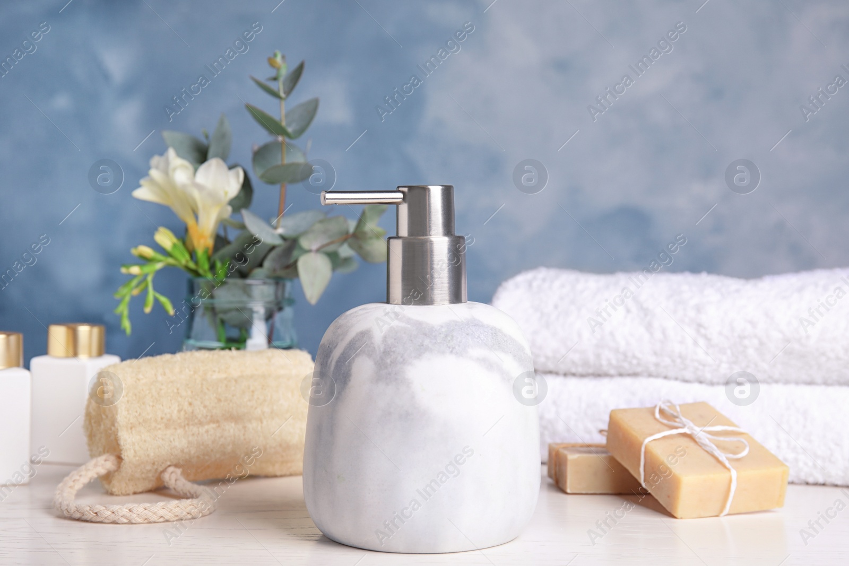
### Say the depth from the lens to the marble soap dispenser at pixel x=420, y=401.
47.4 cm

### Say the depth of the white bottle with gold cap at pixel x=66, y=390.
63.3 cm

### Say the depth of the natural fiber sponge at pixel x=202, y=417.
57.7 cm

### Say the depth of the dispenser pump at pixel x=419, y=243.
49.9 cm

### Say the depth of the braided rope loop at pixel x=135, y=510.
52.5 cm

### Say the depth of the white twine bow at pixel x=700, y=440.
55.0 cm

